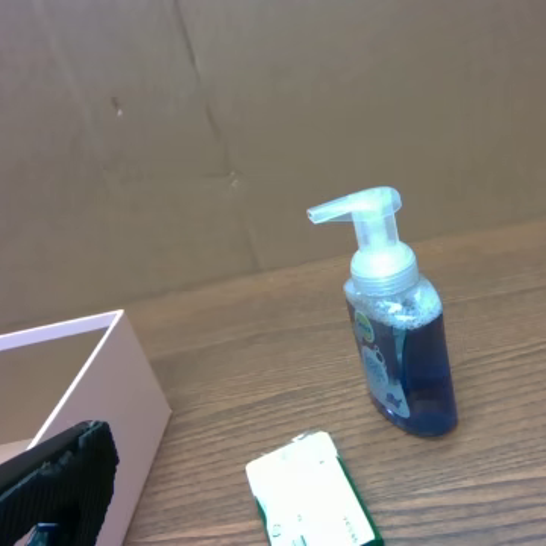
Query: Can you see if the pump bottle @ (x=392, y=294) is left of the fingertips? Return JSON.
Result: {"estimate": false}
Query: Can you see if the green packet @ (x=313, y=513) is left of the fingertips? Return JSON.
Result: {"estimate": true}
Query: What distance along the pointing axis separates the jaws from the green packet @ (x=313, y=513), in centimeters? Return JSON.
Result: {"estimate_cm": 11.6}
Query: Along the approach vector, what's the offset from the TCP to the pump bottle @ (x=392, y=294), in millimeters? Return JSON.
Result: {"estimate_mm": 198}
